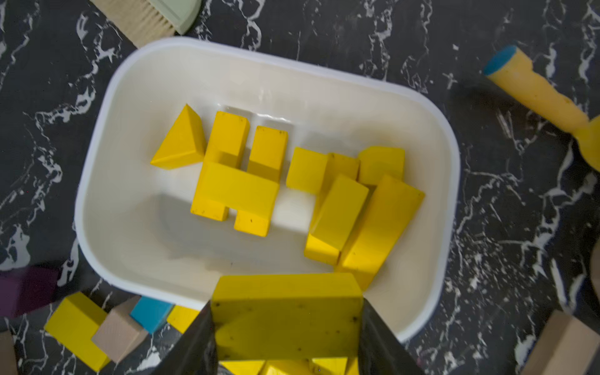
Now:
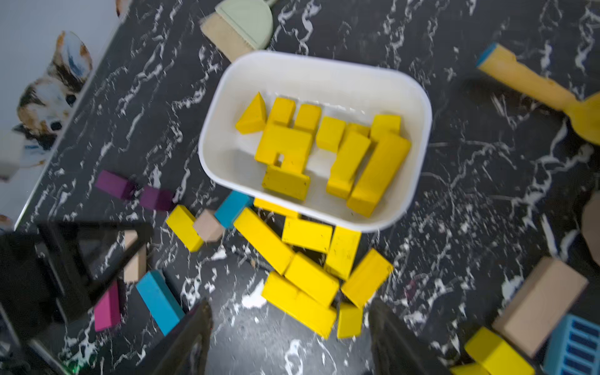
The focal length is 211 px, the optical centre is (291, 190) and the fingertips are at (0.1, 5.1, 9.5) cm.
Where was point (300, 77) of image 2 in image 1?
[253, 86]
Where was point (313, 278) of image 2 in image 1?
out of view
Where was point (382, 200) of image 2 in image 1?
[386, 268]
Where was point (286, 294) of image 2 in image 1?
out of view
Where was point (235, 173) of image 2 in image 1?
[162, 238]
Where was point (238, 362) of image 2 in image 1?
out of view
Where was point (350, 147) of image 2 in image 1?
[339, 203]
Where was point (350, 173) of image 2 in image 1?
[340, 239]
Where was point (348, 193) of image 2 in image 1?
[336, 259]
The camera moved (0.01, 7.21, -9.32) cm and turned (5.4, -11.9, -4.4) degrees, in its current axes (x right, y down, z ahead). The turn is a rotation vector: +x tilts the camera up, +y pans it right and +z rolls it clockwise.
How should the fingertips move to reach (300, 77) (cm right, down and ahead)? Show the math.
In image 1: (253, 86)
Lens distortion: small, but non-square pixels can throw off triangulation
Depth by eye ≈ 27.4 cm
Right of the camera ≈ 1.2 cm
Down from the camera ≈ -13.6 cm
Offset = (right, down, depth) - fingertips = (1.2, -13.6, 27.4) - (0.1, 5.1, 9.5) = (1.1, -18.7, 17.9) cm
If I closed now, would that point be between the fingertips? no
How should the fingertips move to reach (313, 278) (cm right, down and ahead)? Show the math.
In image 1: out of view, so can't triangulate
Depth by eye ≈ 24.0 cm
Right of the camera ≈ 2.5 cm
Down from the camera ≈ 9.4 cm
Offset = (right, down, depth) - fingertips = (2.5, 9.4, 24.0) - (0.1, 5.1, 9.5) = (2.4, 4.3, 14.5) cm
If I closed now, would that point be between the fingertips? no
